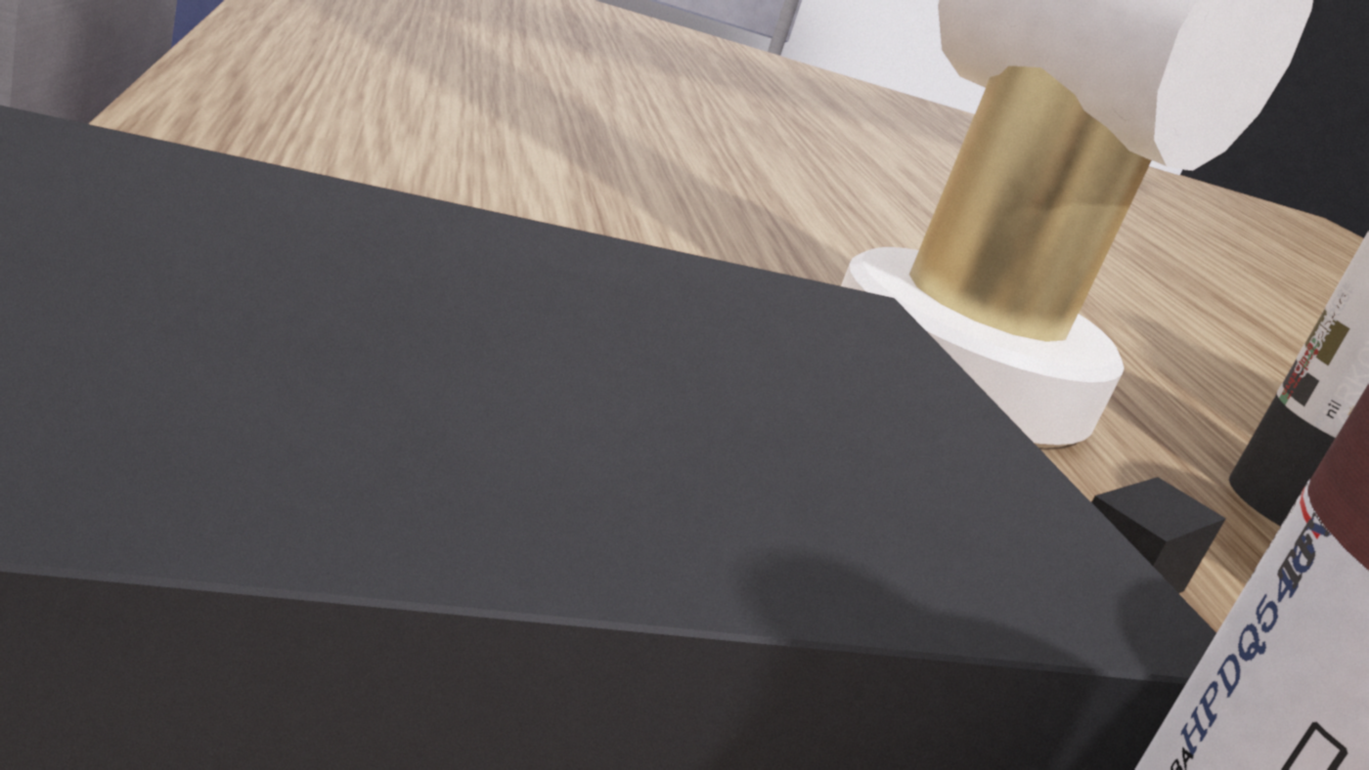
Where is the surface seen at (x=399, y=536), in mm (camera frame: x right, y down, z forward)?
(-42, 23, 177)

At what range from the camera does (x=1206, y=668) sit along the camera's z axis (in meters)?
0.156

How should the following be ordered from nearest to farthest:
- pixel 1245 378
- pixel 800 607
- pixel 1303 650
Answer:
pixel 1303 650
pixel 800 607
pixel 1245 378

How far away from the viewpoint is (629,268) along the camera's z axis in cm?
31.7

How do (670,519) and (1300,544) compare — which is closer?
(1300,544)

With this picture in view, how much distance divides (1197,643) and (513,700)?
0.131 metres

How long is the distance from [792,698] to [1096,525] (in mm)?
103

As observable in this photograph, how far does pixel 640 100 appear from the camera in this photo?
2.643 feet

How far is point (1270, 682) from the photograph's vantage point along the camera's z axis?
0.459 ft

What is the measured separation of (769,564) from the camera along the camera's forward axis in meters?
0.202

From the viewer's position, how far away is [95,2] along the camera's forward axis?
101.6 centimetres

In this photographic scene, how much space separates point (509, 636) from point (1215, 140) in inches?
13.94

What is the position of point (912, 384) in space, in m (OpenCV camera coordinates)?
(0.058, 0.000, 0.304)

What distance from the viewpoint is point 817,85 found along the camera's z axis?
1.122 meters

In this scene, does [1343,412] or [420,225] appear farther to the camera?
[1343,412]

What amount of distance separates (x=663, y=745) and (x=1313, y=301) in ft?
2.854

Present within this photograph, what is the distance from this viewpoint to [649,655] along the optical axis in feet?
0.584

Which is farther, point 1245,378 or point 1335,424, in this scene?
point 1245,378

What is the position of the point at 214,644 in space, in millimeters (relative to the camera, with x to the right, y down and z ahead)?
(-63, 35, 159)

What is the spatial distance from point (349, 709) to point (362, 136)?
16.34 inches

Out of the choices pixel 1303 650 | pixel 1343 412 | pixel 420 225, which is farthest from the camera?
pixel 1343 412

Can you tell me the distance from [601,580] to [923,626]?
0.185 feet

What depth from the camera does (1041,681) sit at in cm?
20.2
